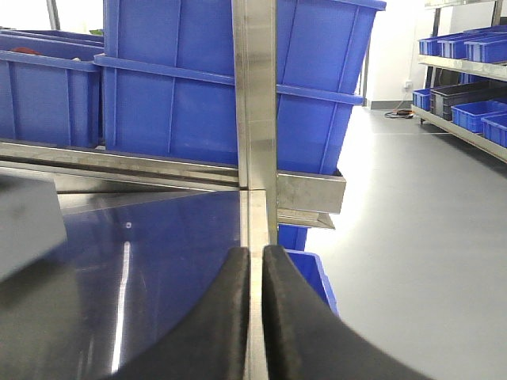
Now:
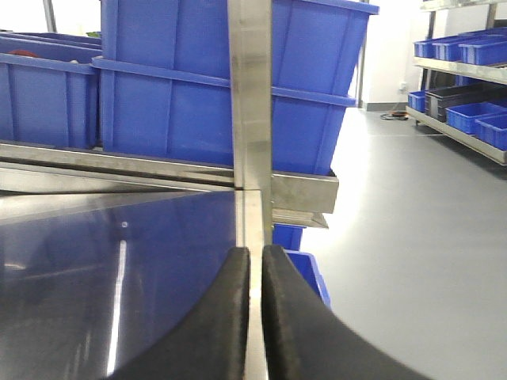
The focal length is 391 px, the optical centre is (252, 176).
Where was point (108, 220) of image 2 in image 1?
[111, 220]
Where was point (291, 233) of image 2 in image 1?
[295, 234]
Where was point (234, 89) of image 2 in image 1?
[239, 87]
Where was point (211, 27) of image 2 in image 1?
[214, 24]
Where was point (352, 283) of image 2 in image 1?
[357, 283]
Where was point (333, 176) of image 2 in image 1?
[340, 175]
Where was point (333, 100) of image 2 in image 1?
[339, 98]
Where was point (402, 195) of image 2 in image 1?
[407, 194]
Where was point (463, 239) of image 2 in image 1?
[470, 239]
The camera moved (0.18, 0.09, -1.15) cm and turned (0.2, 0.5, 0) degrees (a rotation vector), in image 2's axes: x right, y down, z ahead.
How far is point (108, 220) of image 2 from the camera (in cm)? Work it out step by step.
In image 1: (111, 220)
Lens distortion: small
Without the rotation = (111, 220) rotated by (-0.2, -0.5, 0) degrees = (107, 222)
Disparity in y = 222 - 220 = 2 px, too small to triangulate
Estimated depth ≈ 57.5 cm
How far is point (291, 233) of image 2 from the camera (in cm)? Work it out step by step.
In image 1: (295, 234)
Lens distortion: small
Without the rotation = (295, 234) rotated by (-0.2, -0.5, 0) degrees = (292, 235)
Disparity in y = 235 - 233 = 2 px, too small to triangulate
Estimated depth ≈ 138.4 cm
